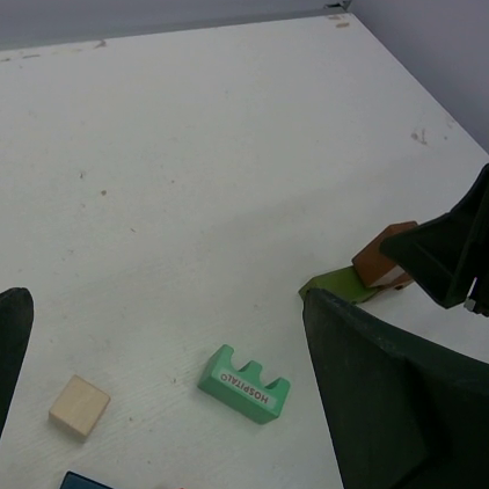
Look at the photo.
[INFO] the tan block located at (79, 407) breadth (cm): 3.0
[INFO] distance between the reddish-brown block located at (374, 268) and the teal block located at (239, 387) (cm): 16.1
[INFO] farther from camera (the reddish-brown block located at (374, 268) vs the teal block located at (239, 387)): reddish-brown block
